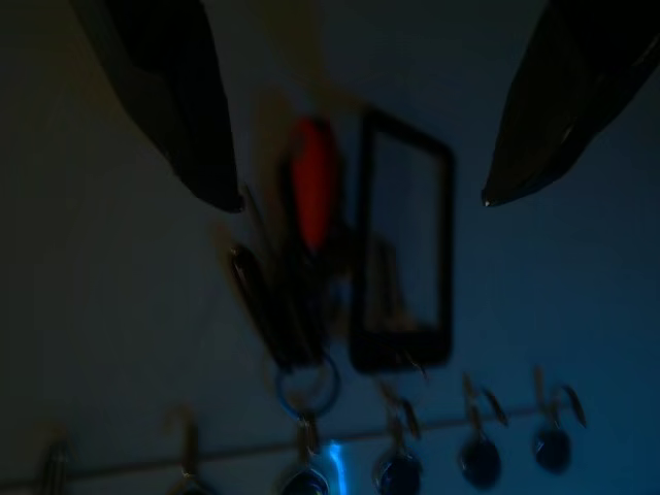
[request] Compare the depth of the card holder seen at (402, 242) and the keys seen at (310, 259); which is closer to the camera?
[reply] The keys.
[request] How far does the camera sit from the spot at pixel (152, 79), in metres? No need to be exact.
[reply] 0.06 m.
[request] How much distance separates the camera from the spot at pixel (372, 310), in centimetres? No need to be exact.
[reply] 18 cm.
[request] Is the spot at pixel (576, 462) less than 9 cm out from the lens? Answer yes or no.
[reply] No.
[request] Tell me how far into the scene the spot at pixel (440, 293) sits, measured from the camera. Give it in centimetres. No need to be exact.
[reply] 19 cm.
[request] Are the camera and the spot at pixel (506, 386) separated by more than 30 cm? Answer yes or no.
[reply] No.
